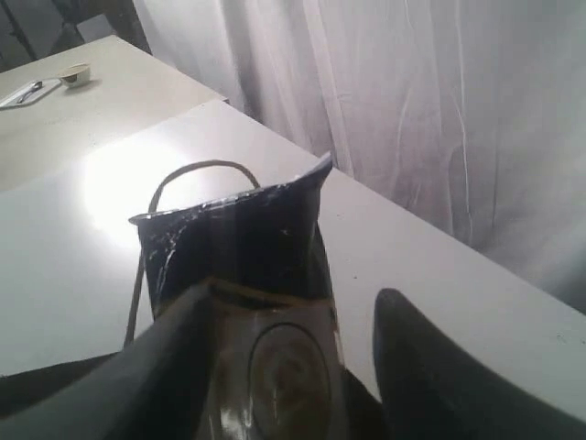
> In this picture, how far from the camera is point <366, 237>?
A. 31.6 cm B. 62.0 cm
B.
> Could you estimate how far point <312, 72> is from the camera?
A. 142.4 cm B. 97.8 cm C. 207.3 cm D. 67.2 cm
B.
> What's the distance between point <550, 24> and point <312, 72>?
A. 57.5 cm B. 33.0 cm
A.
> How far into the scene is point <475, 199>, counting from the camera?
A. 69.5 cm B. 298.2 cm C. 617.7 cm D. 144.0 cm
A.
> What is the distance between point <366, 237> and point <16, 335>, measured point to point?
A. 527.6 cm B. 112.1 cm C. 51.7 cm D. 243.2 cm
C.
